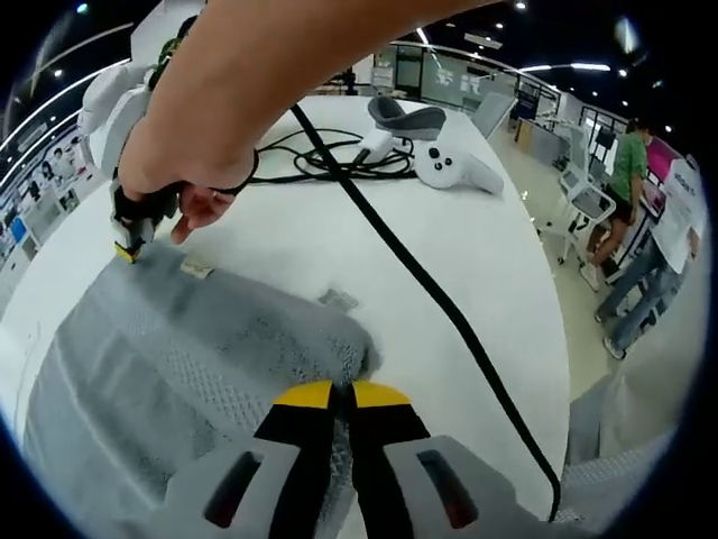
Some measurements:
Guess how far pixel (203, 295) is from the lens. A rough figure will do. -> 16 cm
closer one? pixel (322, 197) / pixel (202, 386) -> pixel (202, 386)
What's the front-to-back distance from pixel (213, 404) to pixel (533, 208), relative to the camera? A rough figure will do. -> 179 cm
